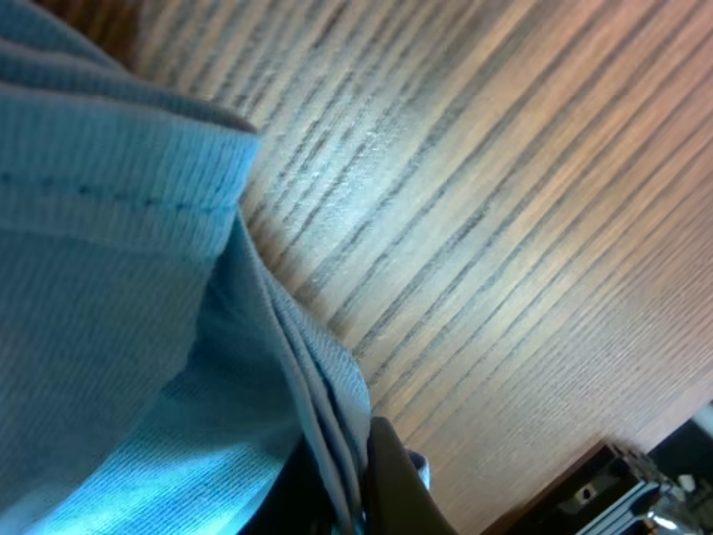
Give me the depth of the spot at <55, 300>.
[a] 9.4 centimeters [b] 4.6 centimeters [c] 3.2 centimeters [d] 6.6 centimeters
d
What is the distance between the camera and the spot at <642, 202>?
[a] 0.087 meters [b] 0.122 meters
b
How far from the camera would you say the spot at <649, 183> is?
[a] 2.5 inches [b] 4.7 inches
b
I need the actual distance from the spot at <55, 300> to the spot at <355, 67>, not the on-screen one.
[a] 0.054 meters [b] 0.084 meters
a
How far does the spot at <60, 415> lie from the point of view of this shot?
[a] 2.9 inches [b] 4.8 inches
a
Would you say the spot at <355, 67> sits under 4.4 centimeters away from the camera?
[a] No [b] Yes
a
